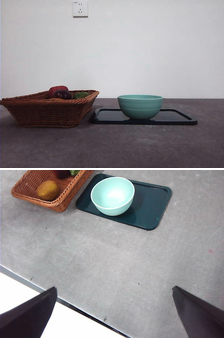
Please tell me the depth of the mint-teal bowl at 112,195 as seen from the camera. Answer in centimeters. Answer in JSON.
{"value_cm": 48}
What's the camera depth reading for point 104,303 in centimeters? Answer in JSON.
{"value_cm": 36}
Work out how far the golden oval fruit at 48,190 is from the camera's viewpoint. Answer in centimeters. Answer in JSON.
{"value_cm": 48}
Any idea how far point 104,303 is from point 33,306 in centimeters? Answer in JSON.
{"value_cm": 28}
Tell me the distance from the viewpoint to the plate at 150,205. Answer in centimeters. Answer in JSON.
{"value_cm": 46}
